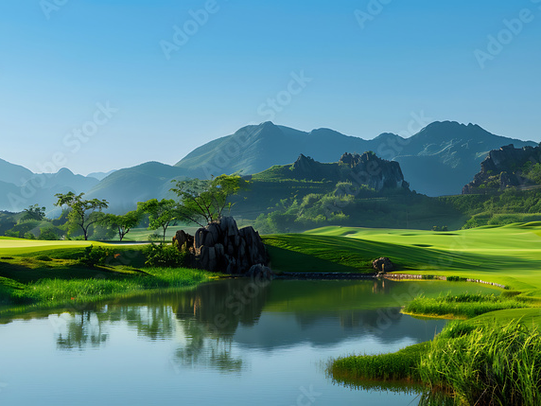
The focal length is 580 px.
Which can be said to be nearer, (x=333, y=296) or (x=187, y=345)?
(x=187, y=345)

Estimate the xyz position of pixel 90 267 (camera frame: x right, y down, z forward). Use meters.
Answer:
(-15.64, 5.62, 51.83)

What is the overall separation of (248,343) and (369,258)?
140ft

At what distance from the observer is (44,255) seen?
5707 cm

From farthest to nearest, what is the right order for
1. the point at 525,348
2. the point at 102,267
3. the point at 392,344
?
1. the point at 102,267
2. the point at 392,344
3. the point at 525,348

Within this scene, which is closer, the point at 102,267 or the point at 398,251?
the point at 102,267

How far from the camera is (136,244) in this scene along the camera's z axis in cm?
7297

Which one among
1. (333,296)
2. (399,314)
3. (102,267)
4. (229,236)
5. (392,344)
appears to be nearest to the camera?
(392,344)

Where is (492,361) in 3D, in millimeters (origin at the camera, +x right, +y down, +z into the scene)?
(5074, 3618, 12946)

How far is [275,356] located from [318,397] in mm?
5944

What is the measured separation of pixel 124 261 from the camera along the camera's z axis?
59.8 metres

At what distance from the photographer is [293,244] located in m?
71.2

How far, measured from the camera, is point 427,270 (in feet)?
196

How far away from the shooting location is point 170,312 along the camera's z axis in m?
35.1

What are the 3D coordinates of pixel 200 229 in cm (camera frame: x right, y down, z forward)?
(-760, 289, 6376)

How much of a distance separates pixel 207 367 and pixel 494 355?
11157 mm

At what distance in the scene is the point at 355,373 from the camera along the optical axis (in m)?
19.4

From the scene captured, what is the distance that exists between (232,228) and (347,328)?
35.0 metres

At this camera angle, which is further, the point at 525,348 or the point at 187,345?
the point at 187,345

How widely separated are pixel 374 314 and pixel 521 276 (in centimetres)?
2338

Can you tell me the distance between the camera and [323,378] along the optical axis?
1922 centimetres

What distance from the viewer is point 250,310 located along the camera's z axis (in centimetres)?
3593

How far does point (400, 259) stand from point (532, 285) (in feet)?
81.0
